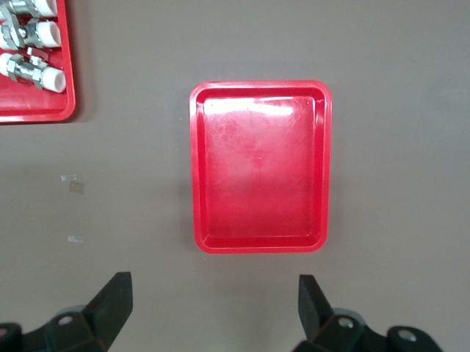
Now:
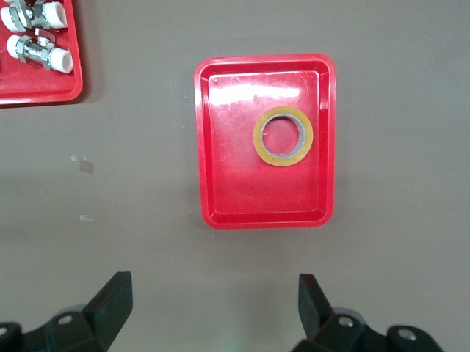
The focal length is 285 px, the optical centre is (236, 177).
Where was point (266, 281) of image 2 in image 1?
[258, 306]
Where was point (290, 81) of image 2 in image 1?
[286, 106]
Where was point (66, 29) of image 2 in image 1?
[60, 48]
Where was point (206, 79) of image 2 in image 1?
[202, 102]
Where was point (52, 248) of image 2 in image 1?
[37, 271]
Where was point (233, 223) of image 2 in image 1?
[226, 247]
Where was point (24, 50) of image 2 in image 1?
[15, 69]
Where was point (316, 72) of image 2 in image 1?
[312, 99]
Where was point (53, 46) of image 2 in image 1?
[46, 65]
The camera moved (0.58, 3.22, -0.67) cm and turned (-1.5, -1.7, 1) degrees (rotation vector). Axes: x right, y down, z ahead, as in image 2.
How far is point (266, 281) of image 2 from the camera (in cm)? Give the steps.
Same point in image 1: (258, 306)
Lens distortion: small
Without the rotation = (258, 306) rotated by (1.5, 1.7, -1) degrees = (268, 297)
Disparity in y = 297 - 281 = 16 px
Pixels from centre = 297 - 177 = 120 px
Depth = (focal length × move down - pixels from centre × move ahead) / disparity = (285 × 3.22 - 120 × (-0.67)) / 16 = (917.7 - (-80.4)) / 16 = 998.1 / 16 = 62.4 cm
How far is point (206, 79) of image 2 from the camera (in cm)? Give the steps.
Same point in image 1: (202, 102)
Lens distortion: small
Without the rotation = (202, 102) rotated by (1.5, 1.7, -1) degrees = (209, 95)
Disparity in y = 95 - 79 = 16 px
Pixels from centre = 95 - 177 = -82 px
Depth = (focal length × move down - pixels from centre × move ahead) / disparity = (285 × 3.22 - (-82) × (-0.67)) / 16 = (917.7 - 54.94) / 16 = 862.76 / 16 = 53.9 cm
